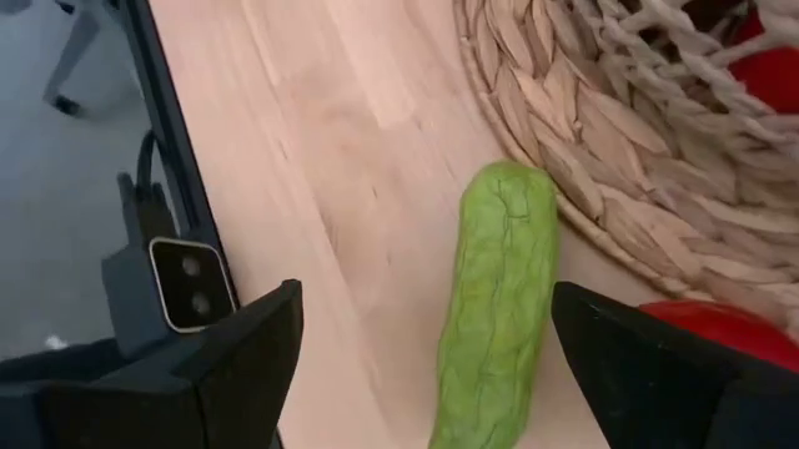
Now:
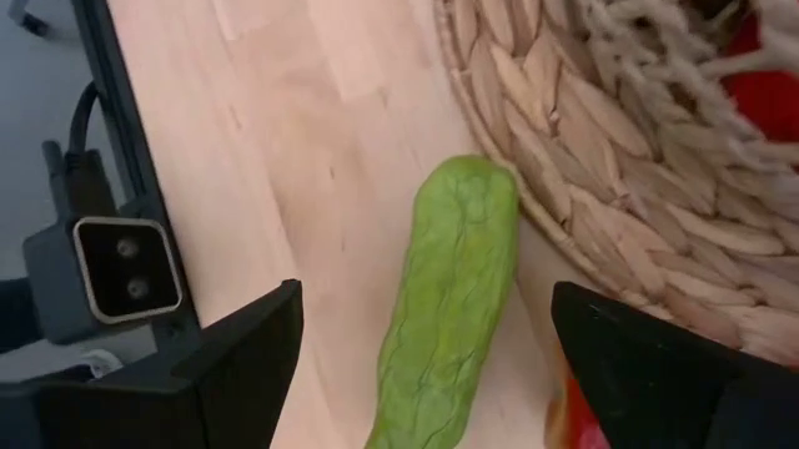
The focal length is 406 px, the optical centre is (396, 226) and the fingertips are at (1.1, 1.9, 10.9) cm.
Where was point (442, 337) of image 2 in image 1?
[498, 326]
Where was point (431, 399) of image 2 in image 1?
[493, 388]
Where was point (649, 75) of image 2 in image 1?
[663, 75]
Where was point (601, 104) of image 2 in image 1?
[618, 111]
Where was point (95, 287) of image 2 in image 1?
[166, 301]
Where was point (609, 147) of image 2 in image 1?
[631, 148]
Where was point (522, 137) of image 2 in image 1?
[550, 146]
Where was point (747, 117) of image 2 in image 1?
[757, 98]
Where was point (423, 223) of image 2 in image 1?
[471, 221]
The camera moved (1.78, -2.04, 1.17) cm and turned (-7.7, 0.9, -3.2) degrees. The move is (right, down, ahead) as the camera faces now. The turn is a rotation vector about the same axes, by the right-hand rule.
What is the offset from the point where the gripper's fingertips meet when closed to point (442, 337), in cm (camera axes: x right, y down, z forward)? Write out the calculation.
Match in image 1: (498, 326)
Lens distortion: small
Corrected for the turn = (498, 326) rotated by (7.7, -0.9, 3.2) degrees = (485, 275)
Parallax in y = 275 − 337 = -62 px
Pixels from centre = 275 − 226 = 49 px
Depth = (focal length × move down − pixels from centre × move ahead) / parallax = (406 × (-2.04) − 49 × 1.17) / (-62) = (-828.24 − 57.33) / (-62) = -885.57 / (-62) = 14.3 cm
Right of the camera = (x − centre x) × depth / focal length = (442 − 396) × 14.3 / 406 = 1.6 cm
Down from the camera = (y − centre y) × depth / focal length = (337 − 226) × 14.3 / 406 = 3.9 cm
From the fingertips = (right, down, depth) − fingertips = (1.6, 3.9, 14.3) − (1.1, 1.9, 10.9) = (0.5, 2.0, 3.4) cm
If I closed now, would that point be between the fingertips? no
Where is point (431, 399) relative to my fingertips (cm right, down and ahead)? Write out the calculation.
Match in image 1: (493, 388)
Lens distortion: small
Corrected for the turn = (493, 388) rotated by (7.7, -0.9, 3.2) degrees = (475, 332)
Parallax in y = 332 − 399 = -67 px
Pixels from centre = 332 − 226 = 106 px
Depth = (focal length × move down − pixels from centre × move ahead) / parallax = (406 × (-2.04) − 106 × 1.17) / (-67) = (-828.24 − 124.02) / (-67) = -952.26 / (-67) = 14.2 cm
Right of the camera = (x − centre x) × depth / focal length = (431 − 396) × 14.2 / 406 = 1.2 cm
Down from the camera = (y − centre y) × depth / focal length = (399 − 226) × 14.2 / 406 = 6.1 cm
From the fingertips = (right, down, depth) − fingertips = (1.2, 6.1, 14.2) − (1.1, 1.9, 10.9) = (0.1, 4.2, 3.3) cm
If I closed now, would that point be between the fingertips? no
